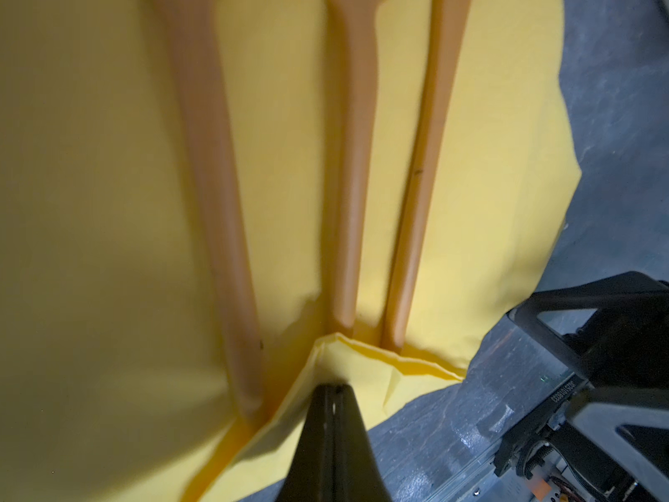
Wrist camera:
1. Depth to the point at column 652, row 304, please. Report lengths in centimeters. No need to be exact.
14
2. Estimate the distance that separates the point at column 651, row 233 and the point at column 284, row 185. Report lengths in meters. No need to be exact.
0.35
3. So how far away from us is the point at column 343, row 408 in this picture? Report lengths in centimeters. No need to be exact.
8
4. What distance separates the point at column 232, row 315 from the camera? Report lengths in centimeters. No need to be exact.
7
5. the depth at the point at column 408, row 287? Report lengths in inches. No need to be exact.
4
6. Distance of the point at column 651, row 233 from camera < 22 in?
yep
